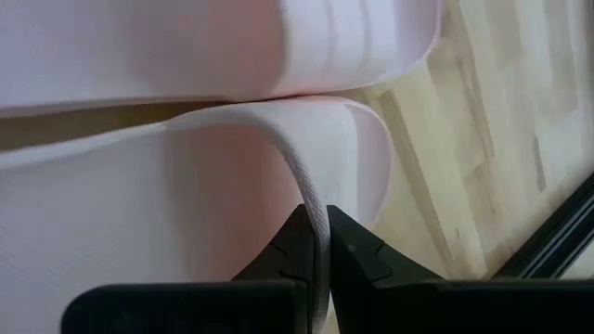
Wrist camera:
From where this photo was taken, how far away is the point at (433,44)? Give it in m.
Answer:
0.268 m.
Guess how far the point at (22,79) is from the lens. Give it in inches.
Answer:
5.7 in.
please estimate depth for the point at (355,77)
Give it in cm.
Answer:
23.8 cm.
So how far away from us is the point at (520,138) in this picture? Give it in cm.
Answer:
34.5 cm.
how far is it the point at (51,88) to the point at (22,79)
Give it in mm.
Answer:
11 mm.
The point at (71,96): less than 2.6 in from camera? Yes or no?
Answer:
No.
